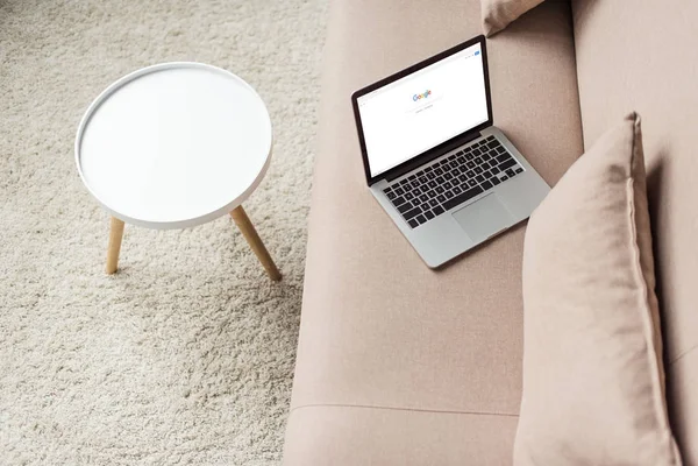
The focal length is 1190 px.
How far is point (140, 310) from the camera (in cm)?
298.3
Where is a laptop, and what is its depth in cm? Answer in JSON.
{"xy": [442, 155], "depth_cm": 258.6}
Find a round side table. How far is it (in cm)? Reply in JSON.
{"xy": [176, 150], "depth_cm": 269.9}
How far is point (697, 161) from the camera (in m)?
2.14
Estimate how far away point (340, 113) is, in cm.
266.8
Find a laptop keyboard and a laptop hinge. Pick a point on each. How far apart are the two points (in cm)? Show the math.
Laptop keyboard: at (451, 181), depth ~ 254.8 cm
Laptop hinge: at (432, 156), depth ~ 257.8 cm
Offset across the image ~ 6.8 cm
Depth offset = 257.8 - 254.8 = 3.0 cm
Straight-line distance = sqrt(offset across the image**2 + depth offset**2) = sqrt(6.8**2 + 3.0**2) = 7.4 cm
